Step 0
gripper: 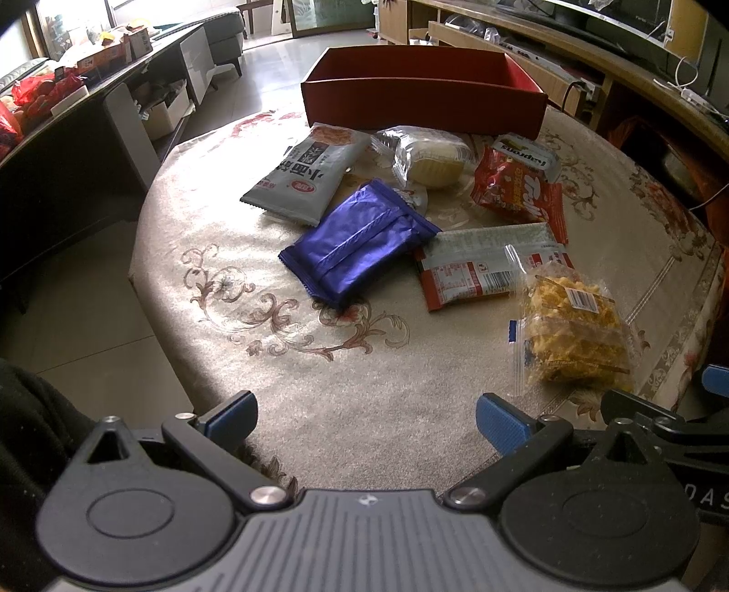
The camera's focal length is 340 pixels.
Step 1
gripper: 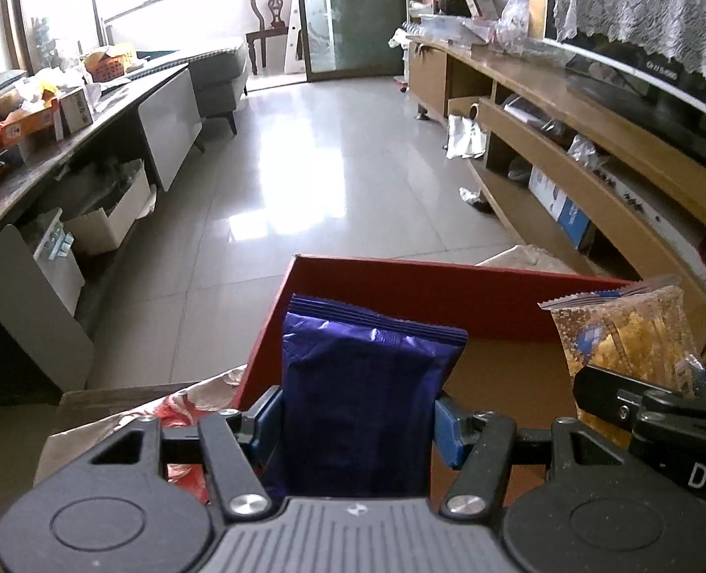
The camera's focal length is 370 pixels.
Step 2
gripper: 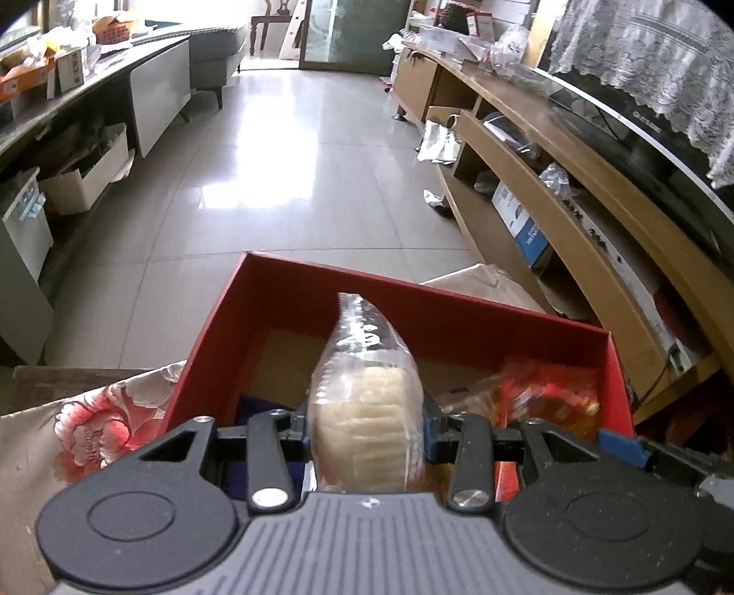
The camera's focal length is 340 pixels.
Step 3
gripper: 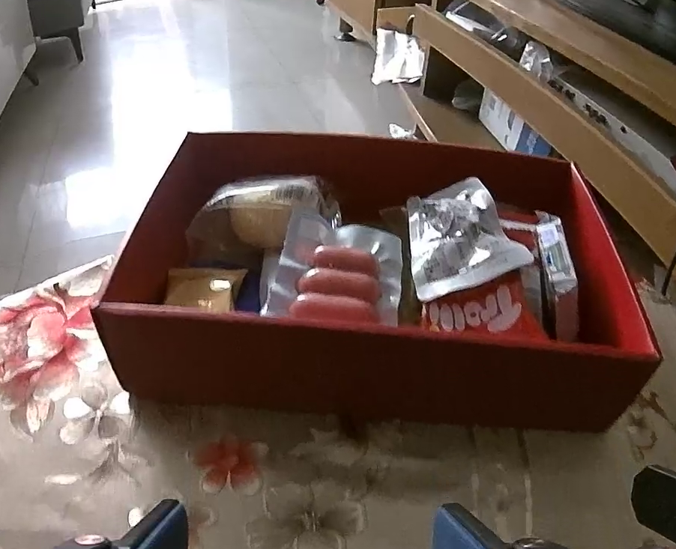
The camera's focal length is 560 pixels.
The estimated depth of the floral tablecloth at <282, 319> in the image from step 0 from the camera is 231 millimeters.
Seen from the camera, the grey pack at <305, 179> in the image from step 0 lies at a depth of 265 millimeters.
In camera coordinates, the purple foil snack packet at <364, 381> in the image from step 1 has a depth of 138 millimeters.
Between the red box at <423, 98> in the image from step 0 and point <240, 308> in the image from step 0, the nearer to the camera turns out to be point <240, 308> in the image from step 0.
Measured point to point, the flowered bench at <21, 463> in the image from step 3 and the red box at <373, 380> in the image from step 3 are 193 millimeters apart.
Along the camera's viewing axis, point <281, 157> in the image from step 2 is 993 millimeters out.
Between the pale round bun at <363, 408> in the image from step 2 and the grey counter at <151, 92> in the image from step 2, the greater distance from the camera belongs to the grey counter.
